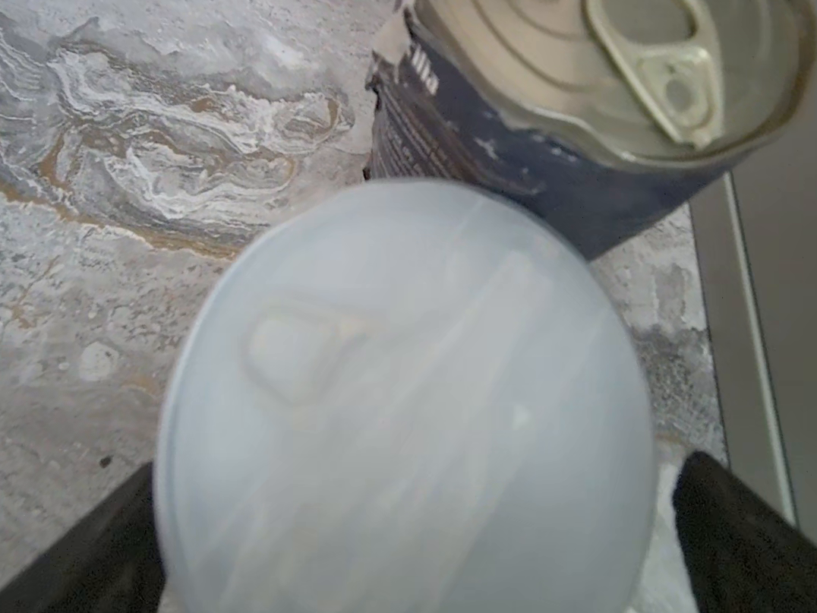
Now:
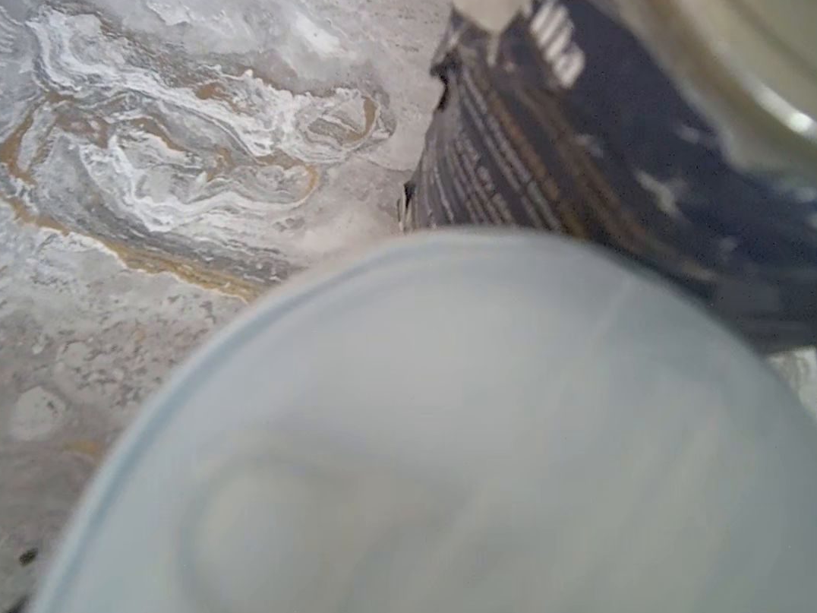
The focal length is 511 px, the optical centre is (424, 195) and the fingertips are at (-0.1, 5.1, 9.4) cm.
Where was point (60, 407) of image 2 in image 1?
[115, 355]
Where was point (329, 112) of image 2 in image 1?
[300, 113]
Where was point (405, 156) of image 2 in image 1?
[363, 142]
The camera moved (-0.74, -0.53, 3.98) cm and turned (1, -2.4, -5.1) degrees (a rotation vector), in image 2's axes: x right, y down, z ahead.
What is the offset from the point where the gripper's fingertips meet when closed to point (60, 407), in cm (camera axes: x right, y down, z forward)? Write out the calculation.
Same point in image 1: (115, 355)
Lens distortion: small
With the camera's turn undone = (115, 355) rotated by (-1, 2.4, 5.1) degrees = (129, 334)
Parallax in y = 334 - 407 = -73 px
Pixels from centre = 334 - 195 = 139 px
Depth = (focal length * move down - pixels from centre * move ahead) / parallax = (511 * (-0.53) - 139 * 3.98) / (-73) = (-270.83 - 553.22) / (-73) = -824.05 / (-73) = 11.3 cm
Right of the camera ~ -8.1 cm
Down from the camera ~ 4.4 cm
From the fingertips = (right, down, depth) - fingertips = (-8.1, 4.4, 11.3) - (-0.1, 5.1, 9.4) = (-8.0, -0.7, 1.9) cm
Would closing now pinch that exact spot? no
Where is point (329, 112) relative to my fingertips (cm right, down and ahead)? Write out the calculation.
Same point in image 1: (300, 113)
Lens distortion: small
With the camera's turn undone = (300, 113) rotated by (-1, 2.4, 5.1) degrees = (330, 113)
Parallax in x = 330 - 329 = 1 px, too small to triangulate
Estimated depth ~ 15.0 cm
Right of the camera = (x - centre x) * depth / focal length = (329 - 424) * 15.0 / 511 = -2.8 cm
Down from the camera = (y - centre y) * depth / focal length = (112 - 195) * 15.0 / 511 = -2.4 cm
From the fingertips = (right, down, depth) - fingertips = (-2.8, -2.4, 15.0) - (-0.1, 5.1, 9.4) = (-2.7, -7.5, 5.6) cm
Would closing now pinch that exact spot? no
